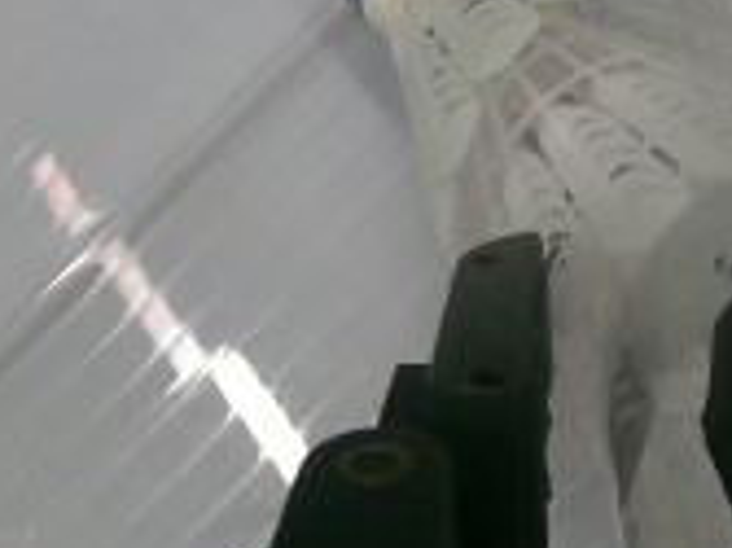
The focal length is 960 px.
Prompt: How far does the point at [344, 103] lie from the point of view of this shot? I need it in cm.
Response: 19.0 cm

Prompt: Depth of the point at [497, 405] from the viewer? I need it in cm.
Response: 7.8 cm

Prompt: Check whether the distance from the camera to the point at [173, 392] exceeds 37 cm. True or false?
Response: false

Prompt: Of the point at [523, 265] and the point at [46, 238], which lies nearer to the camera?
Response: the point at [523, 265]

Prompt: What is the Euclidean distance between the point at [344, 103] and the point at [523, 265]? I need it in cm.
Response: 9.3 cm

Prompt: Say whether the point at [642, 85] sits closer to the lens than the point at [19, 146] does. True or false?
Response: true

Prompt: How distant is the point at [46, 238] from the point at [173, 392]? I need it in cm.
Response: 4.6 cm

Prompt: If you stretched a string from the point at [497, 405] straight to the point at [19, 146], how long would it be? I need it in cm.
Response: 16.9 cm

